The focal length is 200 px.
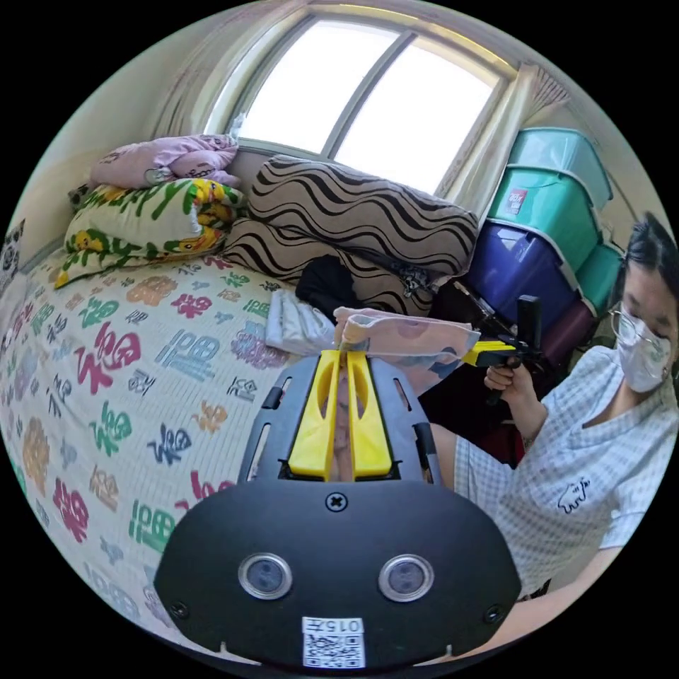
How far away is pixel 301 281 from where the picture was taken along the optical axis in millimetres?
593

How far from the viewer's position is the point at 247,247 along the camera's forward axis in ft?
2.24

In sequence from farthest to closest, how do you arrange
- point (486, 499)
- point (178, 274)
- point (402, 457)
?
point (178, 274) → point (486, 499) → point (402, 457)

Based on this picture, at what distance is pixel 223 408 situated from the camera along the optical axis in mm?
333

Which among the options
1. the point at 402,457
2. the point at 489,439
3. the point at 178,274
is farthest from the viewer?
the point at 489,439

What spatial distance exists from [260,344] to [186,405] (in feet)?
0.78

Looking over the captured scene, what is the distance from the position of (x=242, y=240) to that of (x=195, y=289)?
0.988 ft

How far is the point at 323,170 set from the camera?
569 mm

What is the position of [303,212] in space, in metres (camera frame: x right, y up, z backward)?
(-0.152, 0.515, -0.643)

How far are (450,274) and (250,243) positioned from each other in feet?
2.71

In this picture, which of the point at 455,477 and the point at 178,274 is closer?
the point at 455,477

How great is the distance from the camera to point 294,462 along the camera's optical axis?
0.203ft

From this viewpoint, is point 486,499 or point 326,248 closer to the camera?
point 486,499

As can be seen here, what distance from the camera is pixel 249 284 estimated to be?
650 mm

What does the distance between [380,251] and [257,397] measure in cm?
66.0

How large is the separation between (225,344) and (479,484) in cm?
71.8

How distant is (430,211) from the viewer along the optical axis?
0.60 metres

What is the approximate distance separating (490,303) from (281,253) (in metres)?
0.79

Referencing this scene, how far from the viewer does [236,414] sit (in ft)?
1.11

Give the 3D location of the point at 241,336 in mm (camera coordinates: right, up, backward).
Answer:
(-263, 31, -476)

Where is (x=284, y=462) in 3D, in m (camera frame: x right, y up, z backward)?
(-0.021, -0.041, -0.063)

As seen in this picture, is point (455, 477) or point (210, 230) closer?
point (455, 477)

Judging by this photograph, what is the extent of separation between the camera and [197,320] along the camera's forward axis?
0.44 meters
